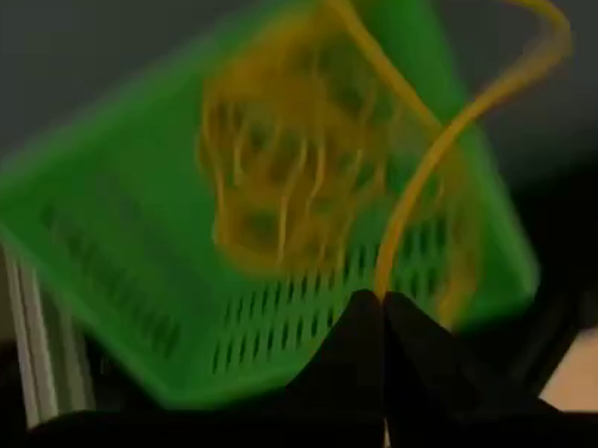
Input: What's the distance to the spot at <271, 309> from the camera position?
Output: 0.217 meters
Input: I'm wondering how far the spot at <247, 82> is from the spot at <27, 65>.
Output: 0.089 meters
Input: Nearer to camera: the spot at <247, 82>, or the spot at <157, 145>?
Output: the spot at <247, 82>
